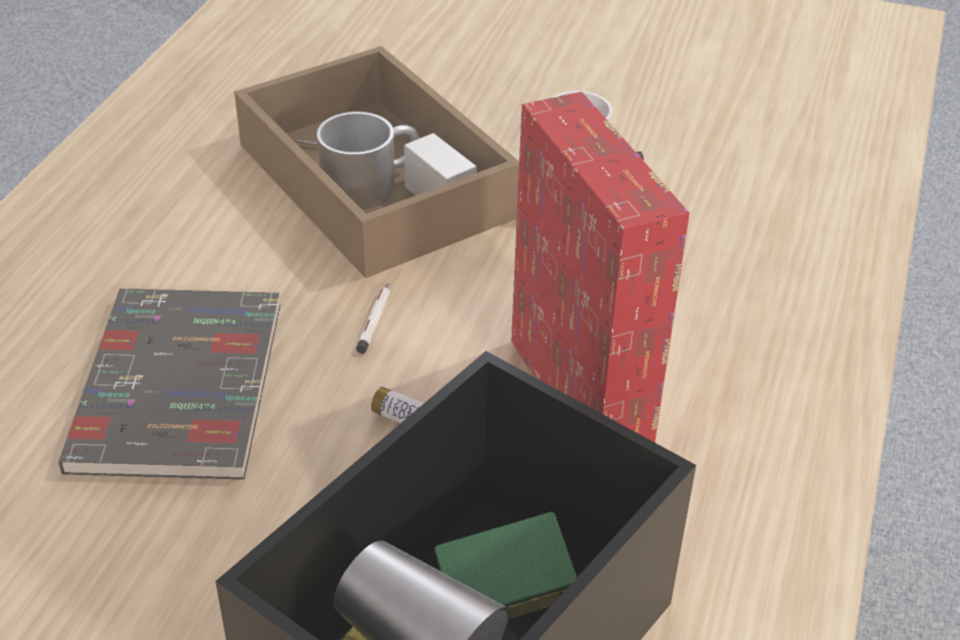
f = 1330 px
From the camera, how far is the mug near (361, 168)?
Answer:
It's roughly 147 cm from the lens.
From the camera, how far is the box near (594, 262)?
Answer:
It's roughly 110 cm from the lens.
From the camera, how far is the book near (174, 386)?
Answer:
It's roughly 127 cm from the lens.
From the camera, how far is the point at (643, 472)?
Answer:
It's roughly 103 cm from the lens.
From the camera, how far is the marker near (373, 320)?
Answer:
It's roughly 135 cm from the lens.
